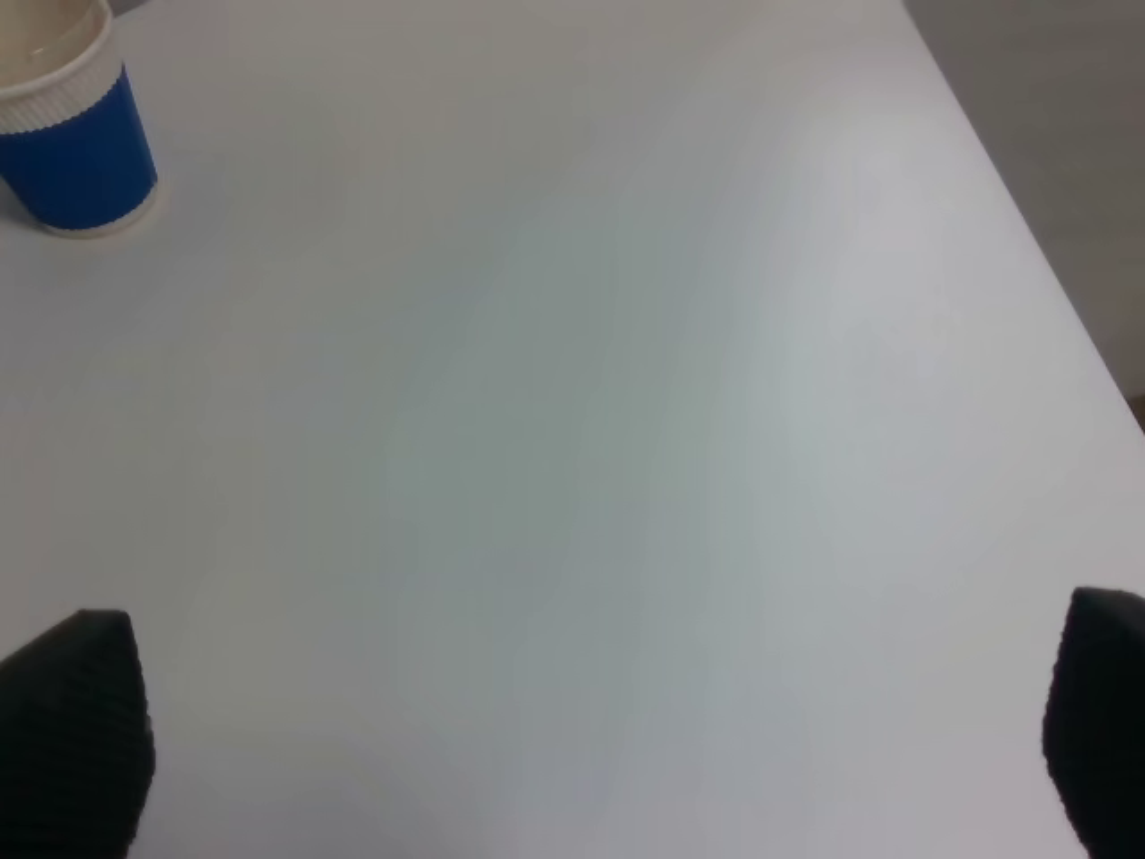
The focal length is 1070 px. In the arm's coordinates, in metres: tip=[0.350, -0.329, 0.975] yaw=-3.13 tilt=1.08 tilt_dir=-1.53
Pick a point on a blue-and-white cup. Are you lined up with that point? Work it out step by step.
Blue-and-white cup: at (77, 165)
Going straight down, the gripper lands: below the picture
Error right in the picture ≈ -0.210 m
Error up in the picture ≈ 0.312 m
Picture right, in the arm's axes = (cos(yaw), sin(yaw)) = (cos(-3.13), sin(-3.13)) = (-1.000, -0.012)
Picture up, in the arm's axes = (-sin(yaw), cos(yaw)) = (0.012, -1.000)
Move = error right * picture right + error up * picture up = -0.210 * (-1.000, -0.012) + 0.312 * (0.012, -1.000) = (0.214, -0.309) m
Target = tip + move = (0.350, -0.329) + (0.214, -0.309) = (0.564, -0.638) m
Length of the move = sqrt(0.214^2 + (-0.309)^2) = 0.376 m
Lined up (within 0.02 m)? 0.376 >= 0.02, so no
